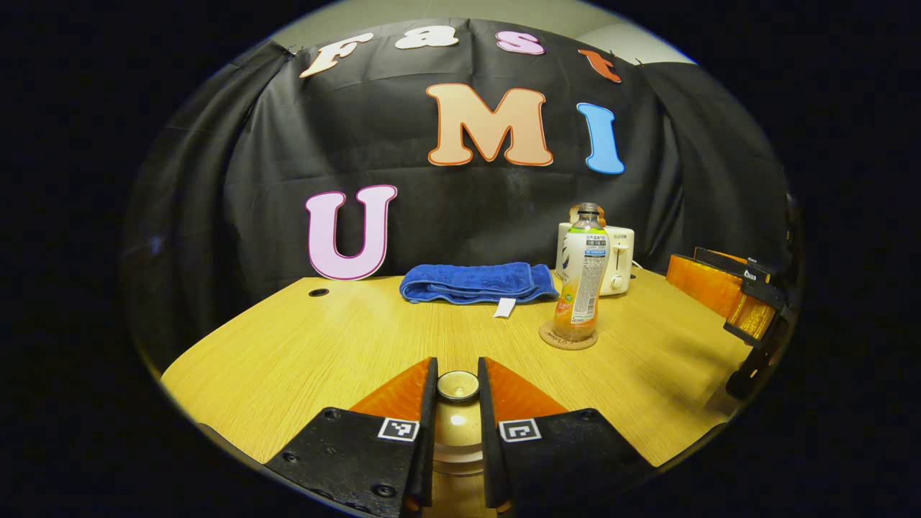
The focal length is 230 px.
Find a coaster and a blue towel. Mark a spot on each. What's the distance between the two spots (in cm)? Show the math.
Coaster: at (564, 344), depth ≈ 27.2 cm
Blue towel: at (465, 285), depth ≈ 48.3 cm
Offset in the image plane ≈ 14.9 cm
Depth offset = 48.3 − 27.2 = 21.1 cm
Total distance = √(offset in the image plane² + depth offset²) = √(14.9² + 21.1²) = 25.8 cm
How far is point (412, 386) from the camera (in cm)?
10.7
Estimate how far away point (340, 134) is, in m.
0.553
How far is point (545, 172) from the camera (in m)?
0.565
